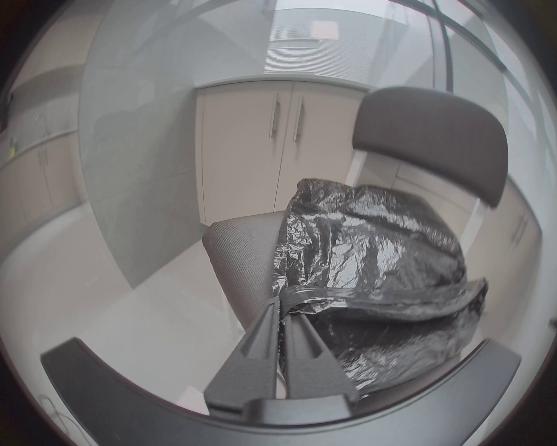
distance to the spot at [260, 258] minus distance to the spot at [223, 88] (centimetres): -26.7
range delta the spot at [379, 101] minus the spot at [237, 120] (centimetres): -20.3
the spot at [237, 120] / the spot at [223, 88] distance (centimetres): 15.2
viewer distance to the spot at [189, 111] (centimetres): 47.1
